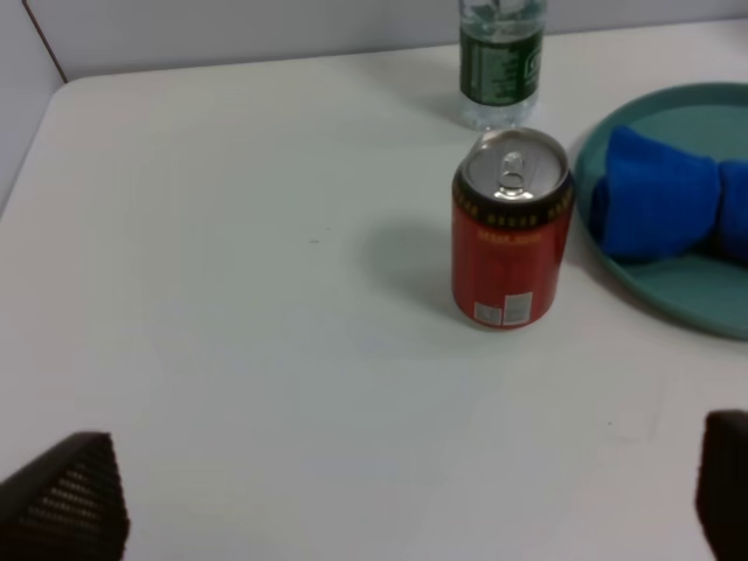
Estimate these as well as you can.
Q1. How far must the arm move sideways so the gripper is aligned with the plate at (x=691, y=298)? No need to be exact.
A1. 20 cm to the right, roughly.

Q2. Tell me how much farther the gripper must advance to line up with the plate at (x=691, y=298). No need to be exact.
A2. 33 cm.

